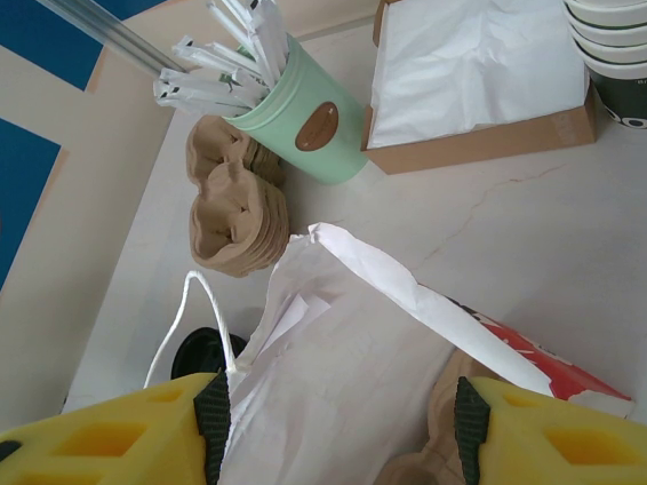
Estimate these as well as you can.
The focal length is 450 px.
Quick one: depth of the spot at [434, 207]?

about 45 centimetres

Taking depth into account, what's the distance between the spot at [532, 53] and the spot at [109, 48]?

about 76 centimetres

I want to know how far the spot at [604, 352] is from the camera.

about 32 centimetres

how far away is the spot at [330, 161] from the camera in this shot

about 50 centimetres

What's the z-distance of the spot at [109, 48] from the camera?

about 84 centimetres

